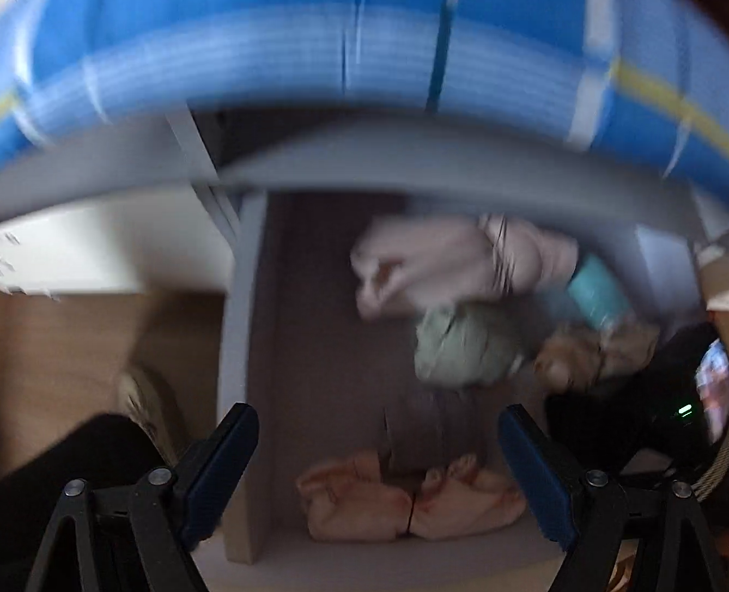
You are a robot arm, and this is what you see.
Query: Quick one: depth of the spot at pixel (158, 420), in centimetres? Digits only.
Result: 35.2
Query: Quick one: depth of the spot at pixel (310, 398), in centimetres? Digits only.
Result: 26.8
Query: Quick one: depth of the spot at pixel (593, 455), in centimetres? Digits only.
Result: 17.6
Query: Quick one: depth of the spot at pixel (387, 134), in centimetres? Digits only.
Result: 22.7
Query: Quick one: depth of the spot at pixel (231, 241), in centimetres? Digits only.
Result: 25.1
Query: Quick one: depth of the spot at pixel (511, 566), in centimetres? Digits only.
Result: 13.7
